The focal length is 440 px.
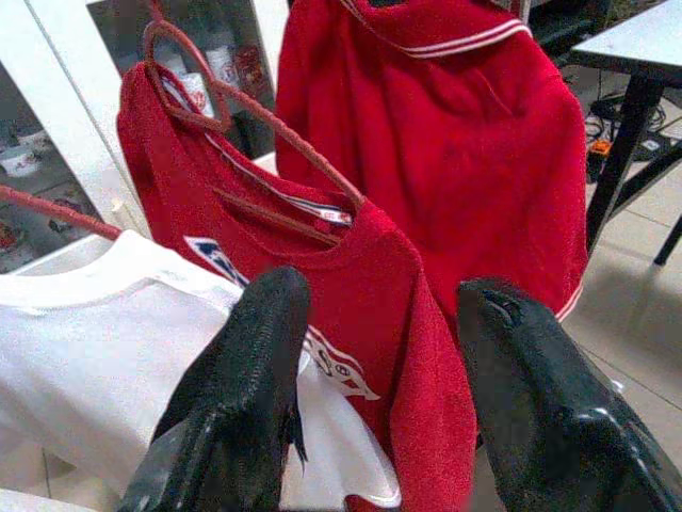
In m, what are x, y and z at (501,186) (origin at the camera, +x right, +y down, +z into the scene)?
(0.126, -0.056, 0.350)

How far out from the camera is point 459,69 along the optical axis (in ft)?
1.11

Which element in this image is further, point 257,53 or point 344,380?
point 257,53

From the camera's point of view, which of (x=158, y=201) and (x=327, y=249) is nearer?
(x=327, y=249)

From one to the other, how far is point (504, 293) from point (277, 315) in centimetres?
4.5

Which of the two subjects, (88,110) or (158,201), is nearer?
(158,201)

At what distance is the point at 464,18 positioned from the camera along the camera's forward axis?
31.3 cm

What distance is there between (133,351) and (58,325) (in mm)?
45

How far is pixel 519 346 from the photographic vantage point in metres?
0.07

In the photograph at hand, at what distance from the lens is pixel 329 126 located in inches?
18.50

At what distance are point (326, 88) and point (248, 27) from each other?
1.364ft

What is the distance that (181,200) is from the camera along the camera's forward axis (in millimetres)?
345

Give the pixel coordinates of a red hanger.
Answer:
(264, 114)

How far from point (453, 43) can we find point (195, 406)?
0.34m

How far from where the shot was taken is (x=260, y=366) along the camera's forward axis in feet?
0.22

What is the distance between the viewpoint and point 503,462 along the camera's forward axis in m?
0.07

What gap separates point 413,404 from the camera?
0.30 meters

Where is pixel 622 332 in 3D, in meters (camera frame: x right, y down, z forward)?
(0.674, 0.186, 1.048)
